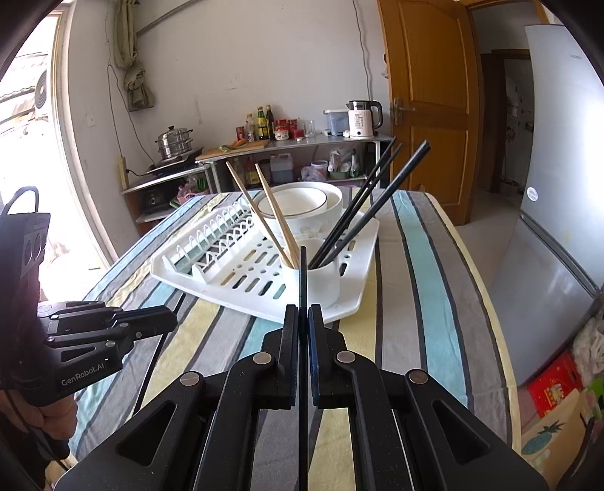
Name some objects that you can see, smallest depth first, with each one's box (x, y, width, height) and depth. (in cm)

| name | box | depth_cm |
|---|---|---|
| white utensil cup | [282, 238, 58, 69] | 25.3 |
| wooden chopstick | [256, 163, 44, 106] | 28.2 |
| white bowl | [253, 182, 90, 64] | 33.6 |
| white dish rack | [151, 200, 228, 123] | 36.6 |
| white bowl | [257, 187, 70, 31] | 42.4 |
| electric kettle | [347, 100, 36, 39] | 116.1 |
| stainless steel pot | [156, 126, 37, 34] | 127.0 |
| wooden cutting board | [196, 140, 74, 21] | 128.3 |
| glass sauce bottle | [257, 106, 12, 34] | 150.4 |

